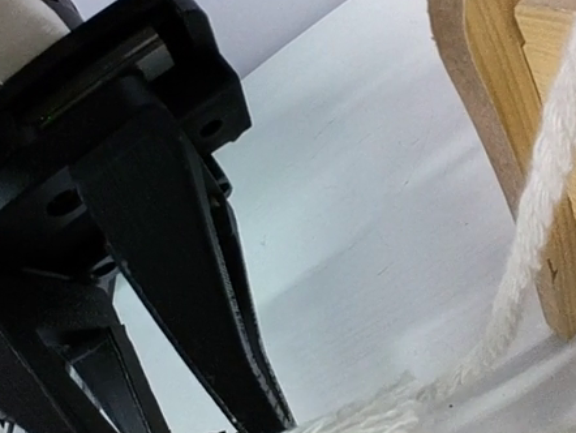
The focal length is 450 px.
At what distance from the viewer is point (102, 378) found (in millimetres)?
109

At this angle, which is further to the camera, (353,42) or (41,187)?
(353,42)

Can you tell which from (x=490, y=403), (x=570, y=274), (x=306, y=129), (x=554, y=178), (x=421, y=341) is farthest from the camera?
(x=306, y=129)

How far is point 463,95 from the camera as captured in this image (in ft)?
0.231

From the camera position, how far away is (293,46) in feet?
1.330

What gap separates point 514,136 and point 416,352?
9.5 cm

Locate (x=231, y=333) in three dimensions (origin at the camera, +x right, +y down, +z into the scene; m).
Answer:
(-0.010, 0.020, 0.076)

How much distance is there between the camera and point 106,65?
0.267 ft

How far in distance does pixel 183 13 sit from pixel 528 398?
0.431 feet

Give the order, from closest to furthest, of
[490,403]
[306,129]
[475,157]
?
[490,403] < [475,157] < [306,129]

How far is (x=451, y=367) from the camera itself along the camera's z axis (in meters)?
0.132

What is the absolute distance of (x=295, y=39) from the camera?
0.415m

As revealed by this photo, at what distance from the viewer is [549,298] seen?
102mm

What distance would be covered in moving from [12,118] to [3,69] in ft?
0.055

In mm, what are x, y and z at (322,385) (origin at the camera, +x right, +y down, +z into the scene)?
(14, 61, 156)

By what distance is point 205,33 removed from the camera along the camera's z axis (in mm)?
86

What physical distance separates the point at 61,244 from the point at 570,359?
14.0 cm

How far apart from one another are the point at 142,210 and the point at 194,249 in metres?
0.011

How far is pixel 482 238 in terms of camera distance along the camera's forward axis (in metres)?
0.155

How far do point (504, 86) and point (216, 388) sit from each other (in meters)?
0.070

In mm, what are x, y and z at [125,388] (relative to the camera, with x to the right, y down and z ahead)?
(-42, 46, 108)

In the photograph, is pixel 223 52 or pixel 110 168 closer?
pixel 110 168
